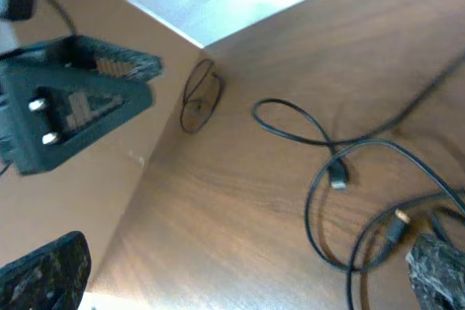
### If we only count the gripper's forward direction, how far is the small plug @ (x=338, y=171) from the fingertips (inches)?
10.2 inches

### Estimate the left/right move needed to align the gripper with the small plug @ (x=338, y=171). Measure in inches.
right by 3.9 inches

